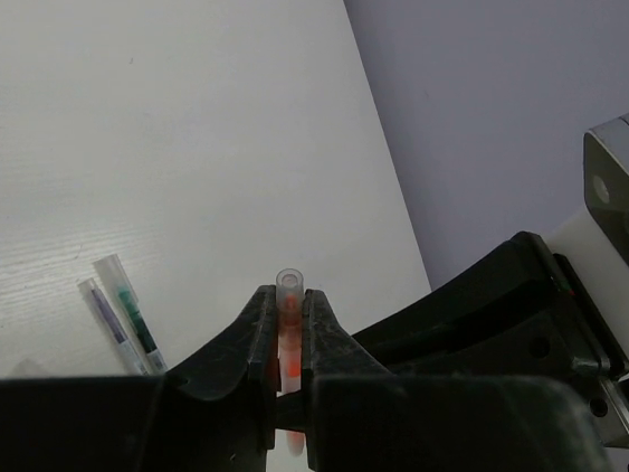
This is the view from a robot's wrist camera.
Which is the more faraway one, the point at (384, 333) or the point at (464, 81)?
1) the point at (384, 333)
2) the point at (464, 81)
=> 2)
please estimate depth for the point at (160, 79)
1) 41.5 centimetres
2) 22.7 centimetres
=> 1)
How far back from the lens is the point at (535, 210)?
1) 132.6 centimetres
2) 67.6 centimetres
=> 2)
